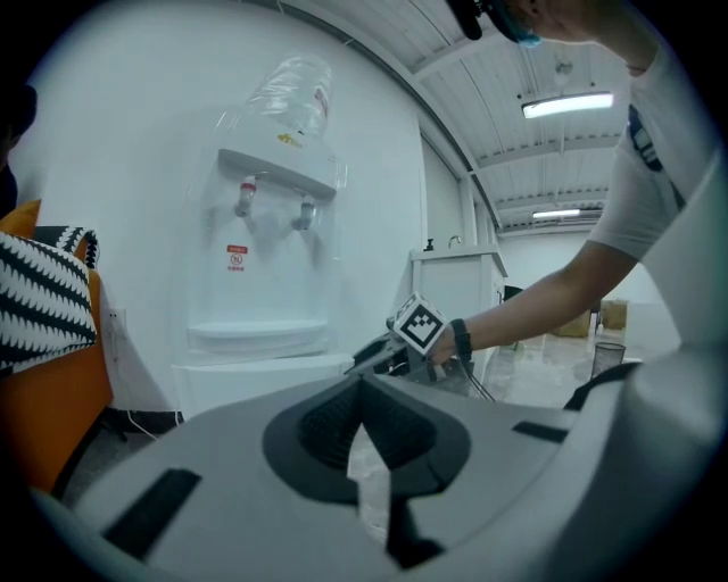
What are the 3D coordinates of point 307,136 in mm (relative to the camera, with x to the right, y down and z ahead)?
(-119, -333, 285)

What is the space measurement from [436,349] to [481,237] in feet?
12.40

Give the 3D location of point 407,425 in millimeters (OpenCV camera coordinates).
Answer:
(19, 59, 62)

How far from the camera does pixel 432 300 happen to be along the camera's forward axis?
968 millimetres

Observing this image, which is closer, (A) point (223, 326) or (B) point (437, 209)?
(A) point (223, 326)

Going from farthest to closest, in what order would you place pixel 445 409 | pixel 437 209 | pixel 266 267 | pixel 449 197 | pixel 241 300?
pixel 449 197 > pixel 437 209 > pixel 266 267 > pixel 241 300 > pixel 445 409

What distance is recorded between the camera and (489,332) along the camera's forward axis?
9.98 inches

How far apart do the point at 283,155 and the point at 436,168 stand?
7.651 ft

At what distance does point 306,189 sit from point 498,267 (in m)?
1.15

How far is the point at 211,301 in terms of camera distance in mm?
220

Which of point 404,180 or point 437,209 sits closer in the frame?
point 404,180

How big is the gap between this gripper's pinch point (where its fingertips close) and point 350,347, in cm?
68.2

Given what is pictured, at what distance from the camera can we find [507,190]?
2.76 metres

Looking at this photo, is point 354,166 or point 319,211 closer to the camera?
point 319,211

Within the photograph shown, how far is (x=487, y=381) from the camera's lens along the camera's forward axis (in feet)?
2.96

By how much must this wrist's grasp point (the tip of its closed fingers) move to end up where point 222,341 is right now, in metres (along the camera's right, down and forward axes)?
(-0.215, 0.021, 0.096)

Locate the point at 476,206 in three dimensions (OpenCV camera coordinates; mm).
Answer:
(2439, -1843, 3104)

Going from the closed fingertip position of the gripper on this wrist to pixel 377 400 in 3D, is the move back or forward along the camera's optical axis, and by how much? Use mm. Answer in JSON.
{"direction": "back", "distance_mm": 27}

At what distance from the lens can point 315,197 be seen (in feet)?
1.12

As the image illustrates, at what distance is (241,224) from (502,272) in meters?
1.44

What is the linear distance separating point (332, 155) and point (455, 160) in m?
2.87

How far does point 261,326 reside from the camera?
25.6 centimetres

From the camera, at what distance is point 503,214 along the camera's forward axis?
3414 millimetres

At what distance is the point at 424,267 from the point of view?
3.320ft

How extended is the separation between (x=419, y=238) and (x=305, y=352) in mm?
1093

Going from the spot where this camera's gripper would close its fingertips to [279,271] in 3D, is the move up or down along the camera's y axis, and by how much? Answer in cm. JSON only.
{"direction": "up", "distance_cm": 9.1}

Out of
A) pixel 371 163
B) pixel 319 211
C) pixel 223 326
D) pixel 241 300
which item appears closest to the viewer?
pixel 223 326
